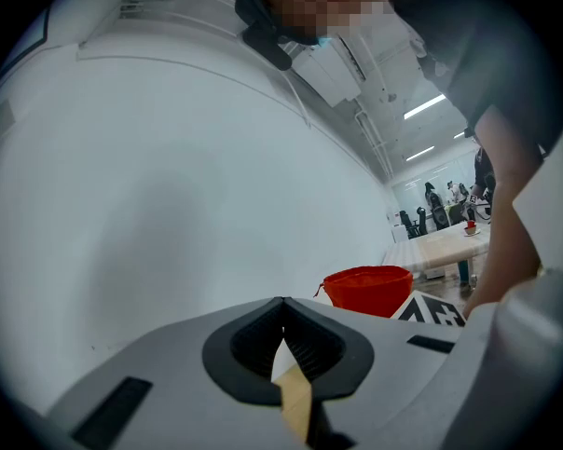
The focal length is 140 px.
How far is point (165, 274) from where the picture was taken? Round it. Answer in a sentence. From the viewpoint of this photo, point (165, 274) is 0.23 m away.
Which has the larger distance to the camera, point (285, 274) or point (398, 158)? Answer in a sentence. Checking point (285, 274) against point (398, 158), the farther from the camera turns out to be point (398, 158).
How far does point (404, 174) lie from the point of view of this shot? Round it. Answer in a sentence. Point (404, 174) appears at a camera distance of 4.73 m.
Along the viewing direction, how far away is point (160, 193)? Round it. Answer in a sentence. In this image, the depth of point (160, 193) is roughly 0.27 m.
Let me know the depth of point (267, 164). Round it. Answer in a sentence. Point (267, 164) lies at roughly 0.56 m from the camera.
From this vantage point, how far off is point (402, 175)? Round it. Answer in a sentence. The z-distance from the camera to point (402, 175) is 4.79 m.
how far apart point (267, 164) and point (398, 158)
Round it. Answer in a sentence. distance from point (267, 164) to point (398, 158) is roughly 6.24 m
